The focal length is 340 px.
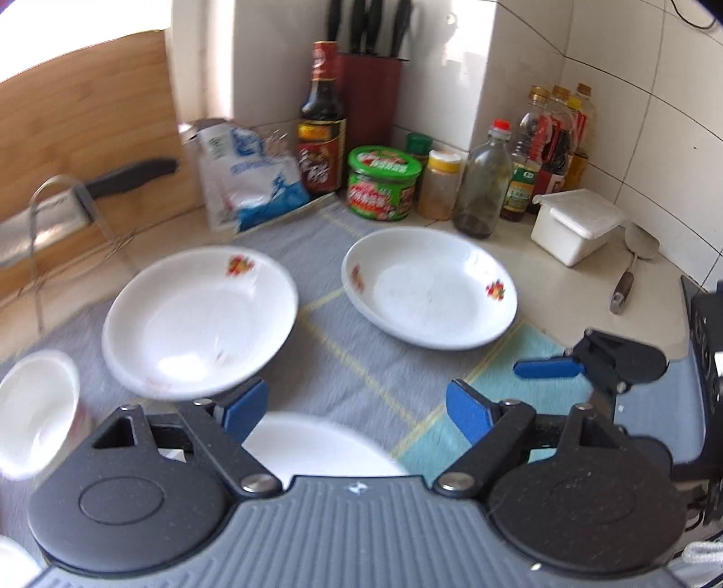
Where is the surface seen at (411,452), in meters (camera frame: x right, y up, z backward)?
(0.040, -0.110, -0.225)

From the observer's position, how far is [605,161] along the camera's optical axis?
60.6cm

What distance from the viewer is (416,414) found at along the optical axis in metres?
0.251

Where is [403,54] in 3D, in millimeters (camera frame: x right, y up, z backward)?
(77, 409, -440)

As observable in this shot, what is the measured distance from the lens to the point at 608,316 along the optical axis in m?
0.370

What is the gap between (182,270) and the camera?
31.8 centimetres

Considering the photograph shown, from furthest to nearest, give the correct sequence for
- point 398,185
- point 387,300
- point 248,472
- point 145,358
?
point 398,185
point 387,300
point 145,358
point 248,472

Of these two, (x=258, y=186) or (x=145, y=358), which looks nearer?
(x=145, y=358)

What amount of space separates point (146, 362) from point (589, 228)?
22.10 inches

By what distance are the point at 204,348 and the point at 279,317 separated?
0.075 m

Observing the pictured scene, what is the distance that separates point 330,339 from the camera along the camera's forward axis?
11.82 inches

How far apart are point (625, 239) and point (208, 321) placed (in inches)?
31.24

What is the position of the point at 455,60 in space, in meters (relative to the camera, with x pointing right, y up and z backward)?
(0.148, 0.363, -0.393)

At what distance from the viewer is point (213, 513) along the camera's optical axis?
0.156ft

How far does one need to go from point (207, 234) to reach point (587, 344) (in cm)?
45.1

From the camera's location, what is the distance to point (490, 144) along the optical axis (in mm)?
391

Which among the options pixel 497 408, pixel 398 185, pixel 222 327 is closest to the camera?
pixel 497 408

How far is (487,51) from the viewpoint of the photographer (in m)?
0.350

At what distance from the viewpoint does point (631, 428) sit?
0.129m

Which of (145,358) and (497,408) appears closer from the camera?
(497,408)

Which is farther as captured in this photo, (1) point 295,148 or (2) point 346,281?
(1) point 295,148

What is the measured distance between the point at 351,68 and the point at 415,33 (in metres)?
0.137

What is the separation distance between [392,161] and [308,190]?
0.437 feet
